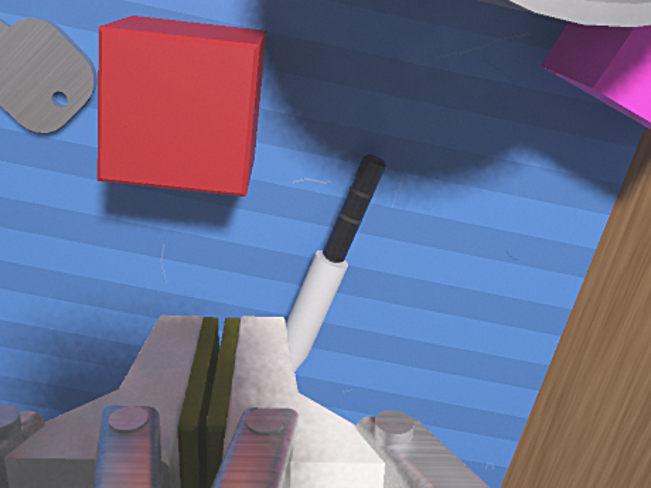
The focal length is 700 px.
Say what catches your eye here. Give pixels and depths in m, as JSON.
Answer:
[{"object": "plug", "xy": [331, 262], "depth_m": 0.185}, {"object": "block", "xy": [179, 103], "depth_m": 0.142}, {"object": "key", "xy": [13, 51], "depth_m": 0.165}]

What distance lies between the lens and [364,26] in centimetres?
16.9

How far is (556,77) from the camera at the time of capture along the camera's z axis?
6.93 inches

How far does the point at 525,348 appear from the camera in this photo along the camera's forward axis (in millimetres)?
205

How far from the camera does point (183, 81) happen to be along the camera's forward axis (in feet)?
0.461

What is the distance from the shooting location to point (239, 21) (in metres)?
0.168

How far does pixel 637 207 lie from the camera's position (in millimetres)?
190

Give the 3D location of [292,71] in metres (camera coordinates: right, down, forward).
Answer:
(-0.008, -0.043, 0.173)

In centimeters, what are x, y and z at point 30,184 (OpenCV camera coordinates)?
(-7.9, -1.6, 18.1)

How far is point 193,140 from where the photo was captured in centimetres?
14.5

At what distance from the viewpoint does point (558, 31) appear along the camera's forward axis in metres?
0.172
